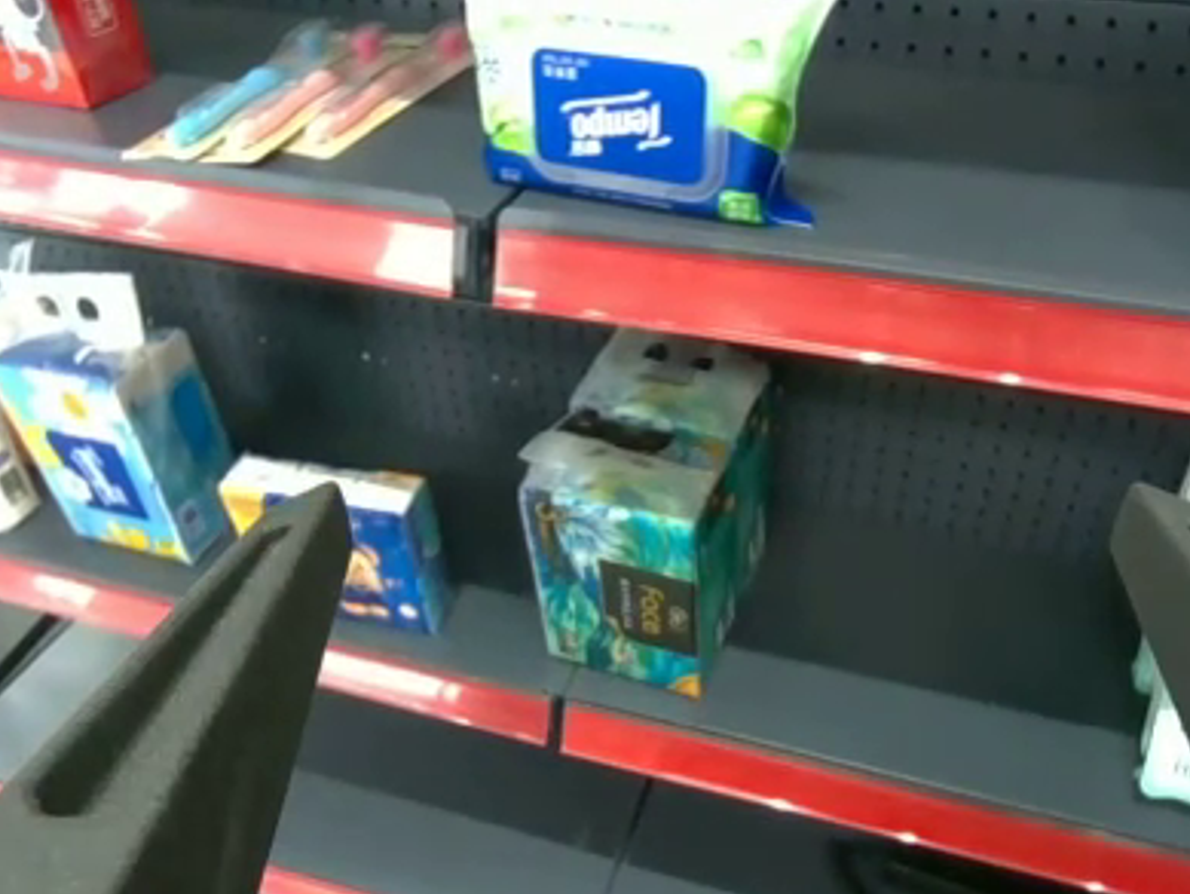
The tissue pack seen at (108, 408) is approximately 143 mm in width.
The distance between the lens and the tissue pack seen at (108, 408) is 740 mm.
